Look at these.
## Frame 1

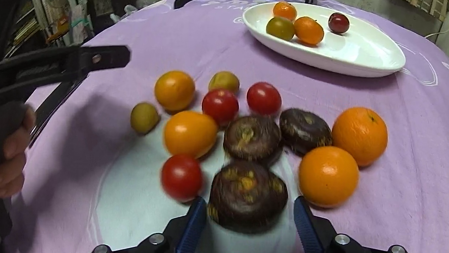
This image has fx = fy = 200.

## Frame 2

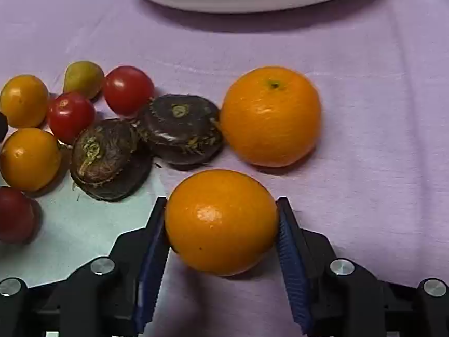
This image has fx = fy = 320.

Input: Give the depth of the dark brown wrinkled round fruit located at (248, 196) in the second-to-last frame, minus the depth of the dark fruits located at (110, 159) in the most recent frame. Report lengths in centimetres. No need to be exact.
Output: -4
